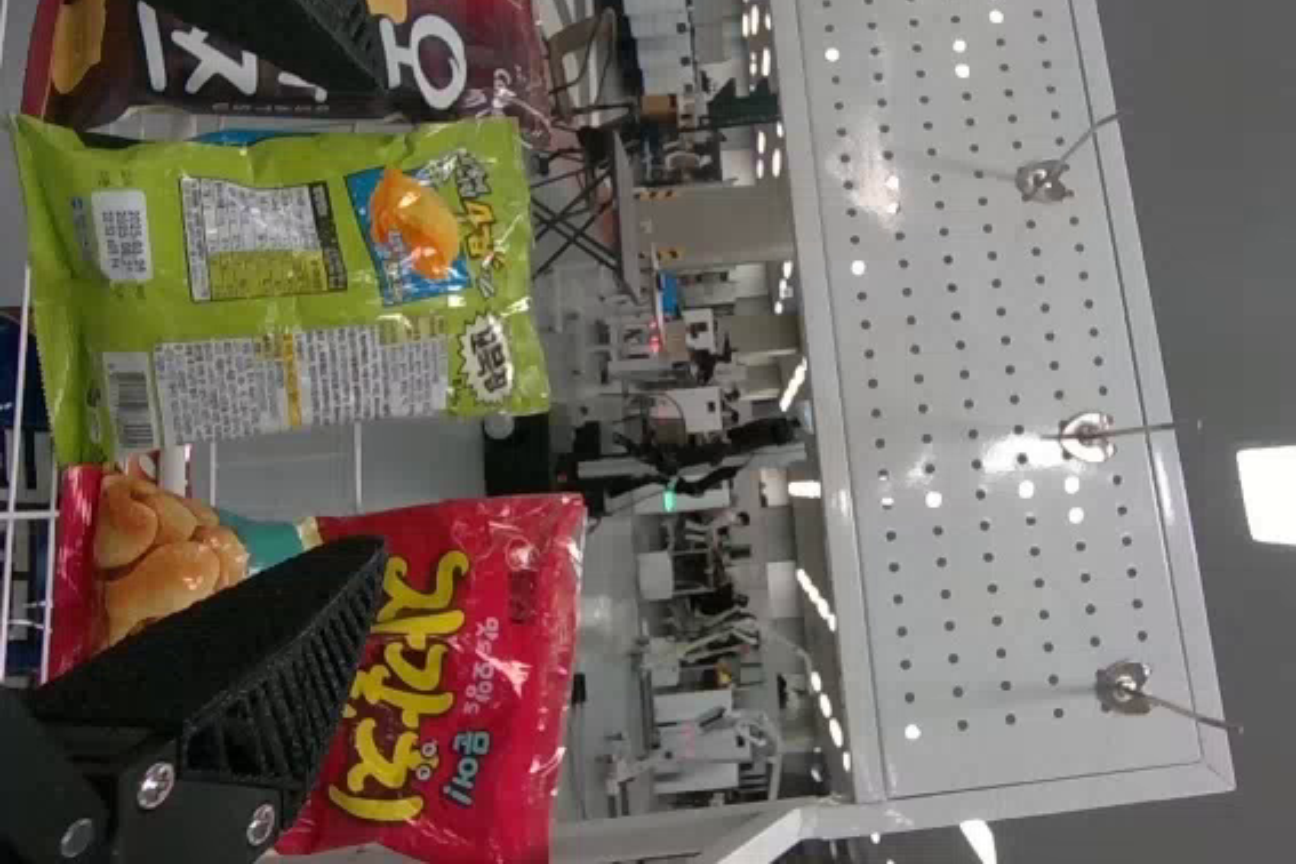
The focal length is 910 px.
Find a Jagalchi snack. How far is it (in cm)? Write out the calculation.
Pixel: (245, 282)
Endpoints: (269, 136), (299, 429)
Apparent size = sqrt((299 - 269)**2 + (429 - 136)**2) = 295 px
True size ~ 14.3 cm
Depth = focal length * true size / apparent size = 910 * 14.3 / 295 = 44.1 cm
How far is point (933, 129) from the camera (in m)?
0.514
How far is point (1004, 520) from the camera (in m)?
0.470
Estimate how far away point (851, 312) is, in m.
0.493
